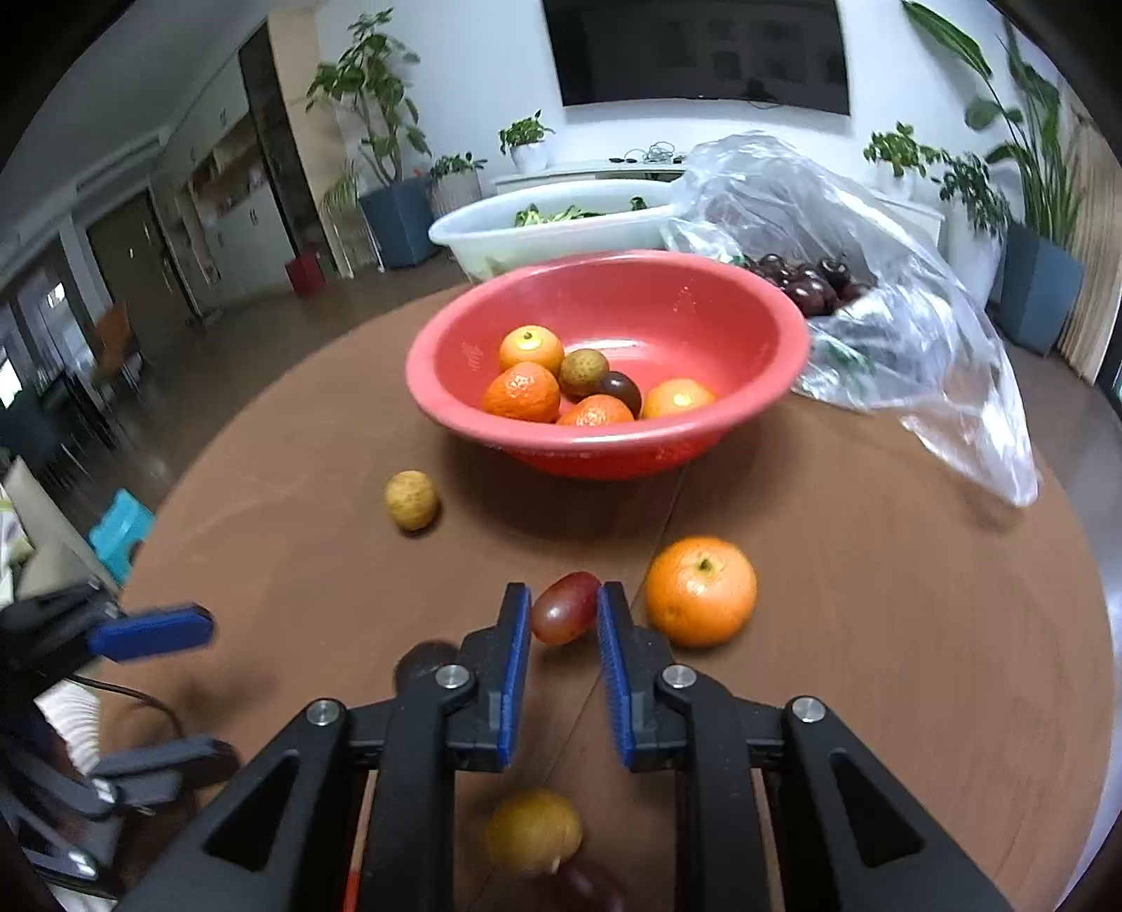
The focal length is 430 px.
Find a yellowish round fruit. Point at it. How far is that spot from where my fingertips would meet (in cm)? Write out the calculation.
Where the fingertips would meet: at (566, 604), depth: about 12.9 cm
Yellowish round fruit: at (412, 500), depth: about 18.4 cm
Ahead = object depth - fingertip depth = 18.4 - 12.9 = 5.5 cm
Right of the fingertips: about -6.8 cm
Down from the fingertips: about -3.0 cm
Straight-line distance = sqrt(ahead^2 + right^2 + down^2) = sqrt(5.5^2 + (-6.8)^2 + (-3.0)^2) = 9.2 cm
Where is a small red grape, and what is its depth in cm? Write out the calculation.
Position in the image: (565, 607)
Edge pixels: (551, 585), (585, 634)
Size in pixels = sqrt((585 - 551)^2 + (634 - 585)^2) = 60 px
Real size: about 1.9 cm
Depth = focal length * real size / size in pixels = 430 * 1.9 / 60 = 13.6 cm
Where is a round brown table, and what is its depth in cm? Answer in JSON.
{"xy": [877, 632], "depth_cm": 12.5}
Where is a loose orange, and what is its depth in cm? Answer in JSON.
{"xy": [702, 591], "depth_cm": 12.5}
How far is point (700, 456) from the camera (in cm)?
20.0
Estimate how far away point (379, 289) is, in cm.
208.2
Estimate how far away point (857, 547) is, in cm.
15.1
